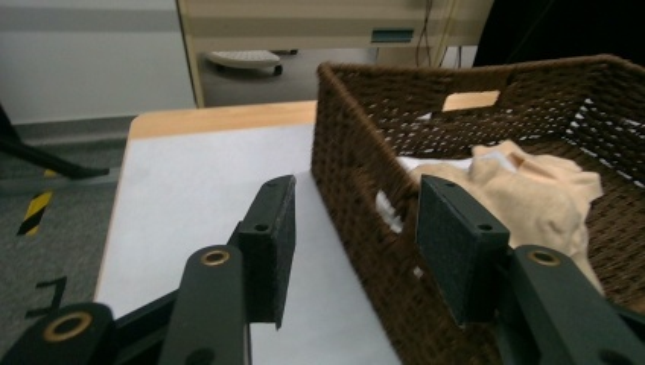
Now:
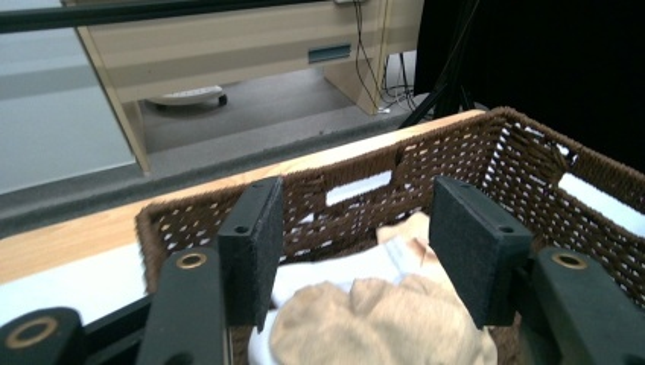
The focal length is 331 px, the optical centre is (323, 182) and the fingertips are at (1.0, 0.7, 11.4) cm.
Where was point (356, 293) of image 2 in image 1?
[476, 167]
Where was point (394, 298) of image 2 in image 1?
[506, 178]
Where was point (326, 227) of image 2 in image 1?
[438, 128]
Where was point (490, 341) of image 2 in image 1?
[584, 228]
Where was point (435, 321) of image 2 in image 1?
[545, 193]
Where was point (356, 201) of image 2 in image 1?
[465, 113]
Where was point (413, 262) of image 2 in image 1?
[510, 168]
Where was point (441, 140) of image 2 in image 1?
[547, 73]
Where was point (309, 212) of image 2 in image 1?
[429, 110]
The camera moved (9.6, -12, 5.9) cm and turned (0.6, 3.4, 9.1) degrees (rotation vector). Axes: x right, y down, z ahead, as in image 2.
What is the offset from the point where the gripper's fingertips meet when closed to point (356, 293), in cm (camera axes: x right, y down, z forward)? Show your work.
Same point in image 1: (476, 167)
Lens distortion: small
Without the rotation = (476, 167) rotated by (-0.6, -3.4, -9.1) degrees = (449, 149)
Parallax in y = 149 - 293 = -144 px
Pixels from centre = 149 - 182 = -33 px
Depth = (focal length * move down - pixels from centre * move ahead) / parallax = (331 * (-12) - (-33) * 5.9) / (-144) = (-3972 - (-194.7)) / (-144) = -3777.3 / (-144) = 26.2 cm
Right of the camera = (x - centre x) * depth / focal length = (356 - 323) * 26.2 / 331 = 2.6 cm
Down from the camera = (y - centre y) * depth / focal length = (293 - 182) * 26.2 / 331 = 8.8 cm
From the fingertips = (right, down, depth) - fingertips = (2.6, 8.8, 26.2) - (1.0, 0.7, 11.4) = (1.6, 8.1, 14.8) cm
Would the fingertips close on that exact spot? no
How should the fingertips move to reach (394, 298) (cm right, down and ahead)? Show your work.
Same point in image 1: (506, 178)
Lens distortion: small
Without the rotation = (506, 178) rotated by (-0.6, -3.4, -9.1) degrees = (479, 155)
Parallax in y = 155 - 298 = -143 px
Pixels from centre = 155 - 182 = -27 px
Depth = (focal length * move down - pixels from centre * move ahead) / parallax = (331 * (-12) - (-27) * 5.9) / (-143) = (-3972 - (-159.3)) / (-143) = -3812.7 / (-143) = 26.7 cm
Right of the camera = (x - centre x) * depth / focal length = (394 - 323) * 26.7 / 331 = 5.7 cm
Down from the camera = (y - centre y) * depth / focal length = (298 - 182) * 26.7 / 331 = 9.4 cm
From the fingertips = (right, down, depth) - fingertips = (5.7, 9.4, 26.7) - (1.0, 0.7, 11.4) = (4.7, 8.7, 15.3) cm
Would the fingertips close on that exact spot? no
